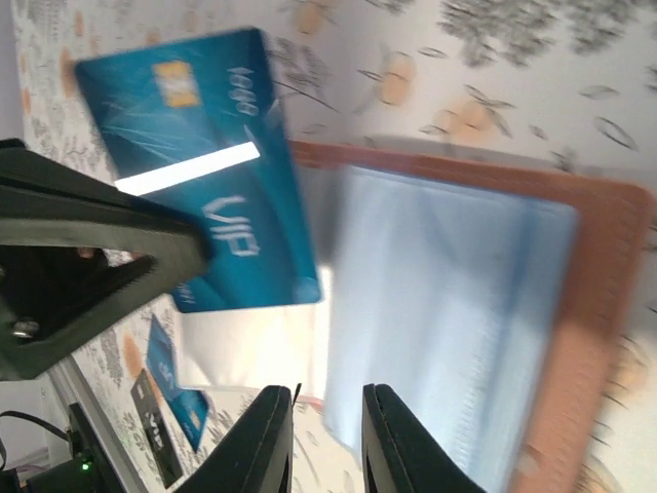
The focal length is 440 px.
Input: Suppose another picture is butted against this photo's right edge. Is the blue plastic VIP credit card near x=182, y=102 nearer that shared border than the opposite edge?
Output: No.
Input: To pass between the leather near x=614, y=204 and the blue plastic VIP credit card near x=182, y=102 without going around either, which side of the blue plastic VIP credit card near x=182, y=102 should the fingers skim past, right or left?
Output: Right.
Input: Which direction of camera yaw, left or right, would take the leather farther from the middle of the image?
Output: Left.
